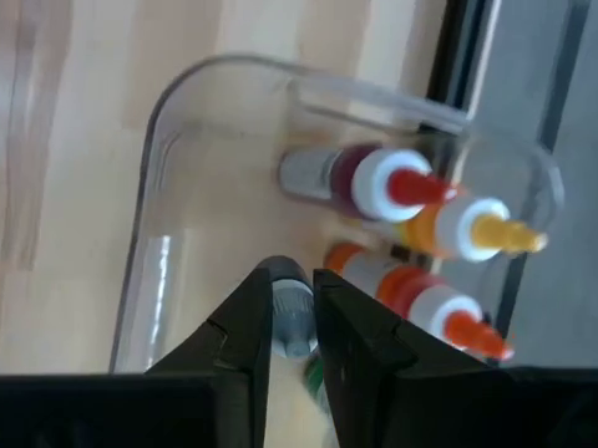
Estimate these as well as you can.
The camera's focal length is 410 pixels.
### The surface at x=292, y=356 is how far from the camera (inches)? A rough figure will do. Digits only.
4

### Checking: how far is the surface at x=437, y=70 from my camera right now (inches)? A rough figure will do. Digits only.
11

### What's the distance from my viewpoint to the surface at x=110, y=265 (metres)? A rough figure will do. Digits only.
0.21

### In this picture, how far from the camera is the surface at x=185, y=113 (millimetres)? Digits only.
217

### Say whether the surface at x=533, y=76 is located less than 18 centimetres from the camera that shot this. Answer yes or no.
No

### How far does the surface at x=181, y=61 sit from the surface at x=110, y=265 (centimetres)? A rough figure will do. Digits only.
12

